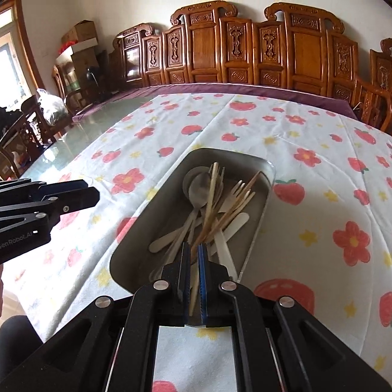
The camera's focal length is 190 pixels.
Measured point to point, the metal tray located at [147, 211] and the spot at pixel [171, 221] are 2.0in apart.
The depth at the spot at pixel [120, 65] is 54.5in.
In the depth comparison of the metal tray located at [147, 211] and the pale fork located at [236, 189], the closer one is the metal tray.
The spot at pixel [351, 176] sits 10.0in from the camera.
In the real scene, the spot at pixel [344, 253] and the spot at pixel [120, 65] are separated by 80.4in, point to point.
The spot at pixel [344, 253] lies at roughly 6.8in from the camera.
Of the two, the spot at pixel [171, 221] and the spot at pixel [321, 290], the farther is the spot at pixel [171, 221].
From where the picture was taken, the spot at pixel [47, 273] is about 8.4in away.
